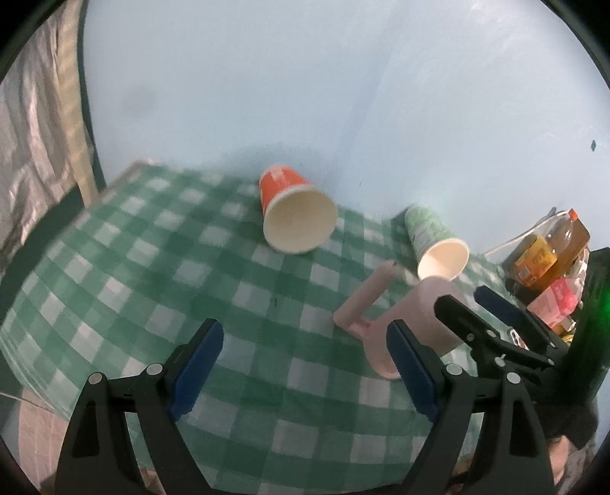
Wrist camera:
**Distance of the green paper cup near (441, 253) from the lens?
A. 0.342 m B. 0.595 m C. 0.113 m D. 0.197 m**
A

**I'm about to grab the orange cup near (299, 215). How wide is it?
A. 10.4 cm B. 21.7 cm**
A

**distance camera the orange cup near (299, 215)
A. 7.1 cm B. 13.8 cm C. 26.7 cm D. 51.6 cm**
C

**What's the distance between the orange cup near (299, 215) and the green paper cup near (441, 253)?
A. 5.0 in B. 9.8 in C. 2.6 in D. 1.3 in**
B

